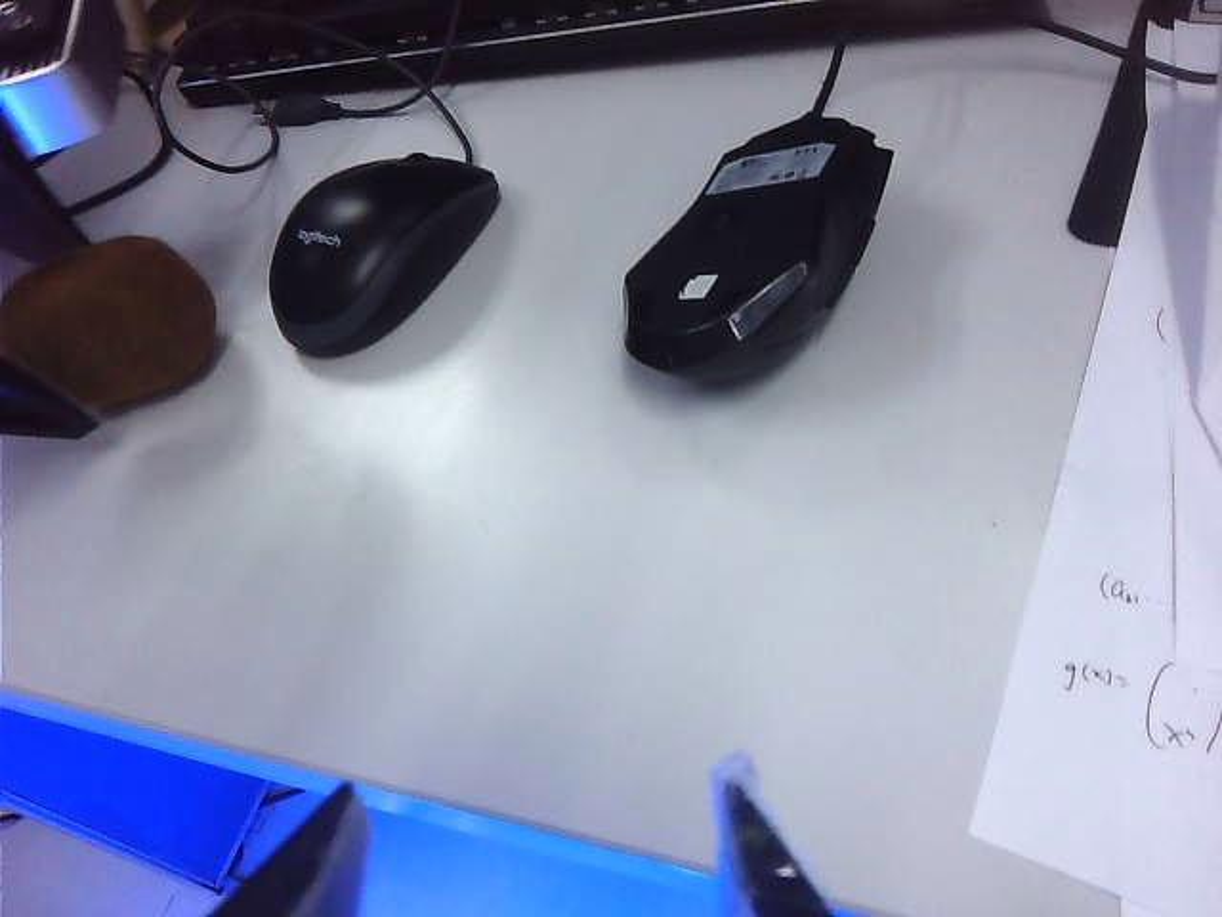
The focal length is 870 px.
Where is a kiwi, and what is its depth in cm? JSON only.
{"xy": [105, 323], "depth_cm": 30.6}
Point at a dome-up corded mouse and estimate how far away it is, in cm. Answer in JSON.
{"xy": [379, 247], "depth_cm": 31.4}
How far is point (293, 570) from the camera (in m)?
0.272
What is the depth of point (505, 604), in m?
0.252
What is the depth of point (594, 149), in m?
0.383
